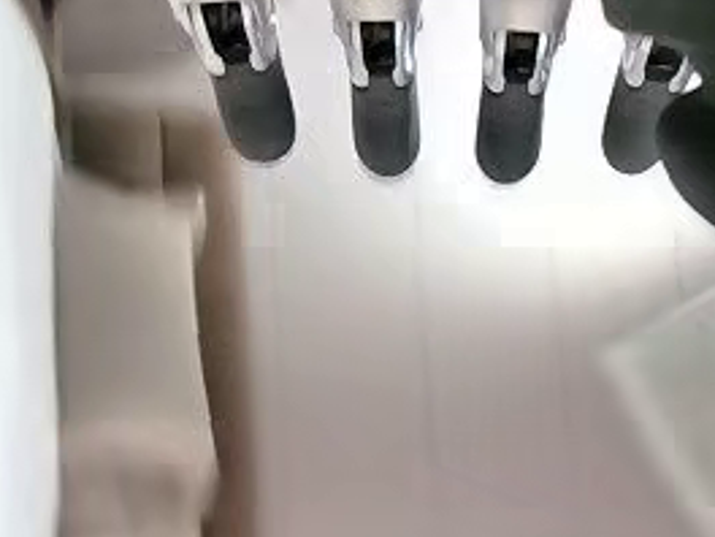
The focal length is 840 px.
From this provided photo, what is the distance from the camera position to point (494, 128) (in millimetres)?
171

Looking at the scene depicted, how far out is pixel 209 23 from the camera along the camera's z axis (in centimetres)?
15.5

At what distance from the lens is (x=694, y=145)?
64 mm

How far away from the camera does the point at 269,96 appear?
17.6 centimetres
